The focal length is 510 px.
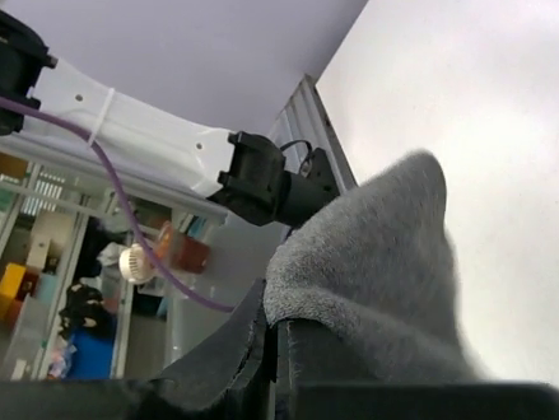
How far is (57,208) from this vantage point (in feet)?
8.758

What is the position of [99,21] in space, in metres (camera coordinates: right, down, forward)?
(-0.258, -0.272, 0.734)

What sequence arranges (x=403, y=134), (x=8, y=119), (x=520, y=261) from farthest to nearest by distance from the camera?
(x=403, y=134) > (x=8, y=119) > (x=520, y=261)

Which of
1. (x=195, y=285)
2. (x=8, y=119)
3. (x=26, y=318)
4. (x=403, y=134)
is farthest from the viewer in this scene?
(x=26, y=318)

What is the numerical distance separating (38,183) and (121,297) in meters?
0.763

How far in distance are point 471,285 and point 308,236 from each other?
296 mm

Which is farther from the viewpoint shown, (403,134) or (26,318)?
(26,318)

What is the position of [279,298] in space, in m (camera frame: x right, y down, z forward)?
(0.000, 0.020, 0.116)

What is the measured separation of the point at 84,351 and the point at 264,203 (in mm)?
1905

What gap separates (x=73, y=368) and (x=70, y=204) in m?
0.896

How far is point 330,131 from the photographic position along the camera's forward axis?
0.679 m

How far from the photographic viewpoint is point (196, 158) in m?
0.520

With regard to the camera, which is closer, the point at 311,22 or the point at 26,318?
the point at 311,22

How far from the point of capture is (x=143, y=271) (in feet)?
2.981

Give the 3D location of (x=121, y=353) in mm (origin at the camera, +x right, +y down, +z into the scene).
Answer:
(-685, 623, 2192)

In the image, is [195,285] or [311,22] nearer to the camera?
[311,22]

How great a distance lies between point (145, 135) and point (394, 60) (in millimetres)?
298

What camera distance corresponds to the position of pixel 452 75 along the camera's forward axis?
0.483 metres

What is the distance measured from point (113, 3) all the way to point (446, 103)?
49.9 centimetres

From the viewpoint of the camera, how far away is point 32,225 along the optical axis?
2.600 meters

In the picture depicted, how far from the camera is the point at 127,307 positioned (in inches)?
92.80

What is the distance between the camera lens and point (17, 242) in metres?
2.500

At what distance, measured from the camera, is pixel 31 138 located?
0.759m
